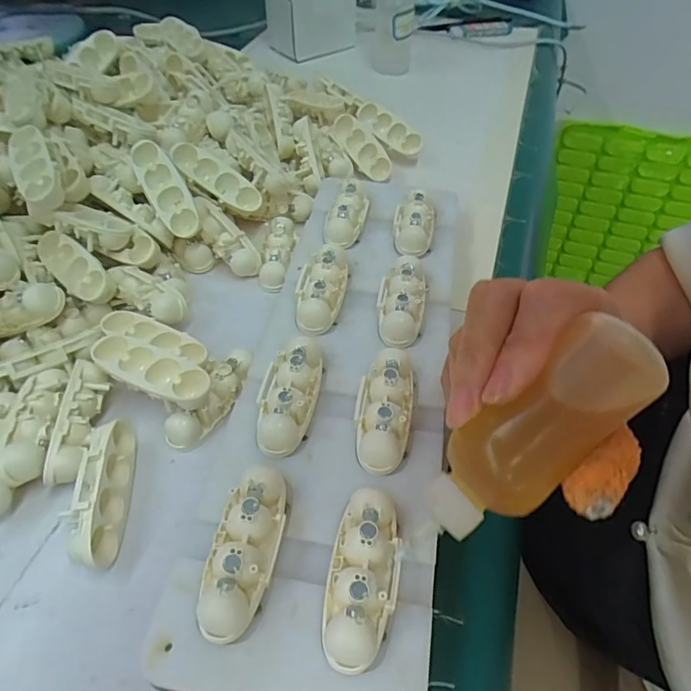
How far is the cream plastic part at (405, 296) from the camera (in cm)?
28.0
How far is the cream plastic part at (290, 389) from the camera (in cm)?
23.8
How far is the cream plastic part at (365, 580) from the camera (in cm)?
18.7
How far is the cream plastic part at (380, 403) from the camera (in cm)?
23.4
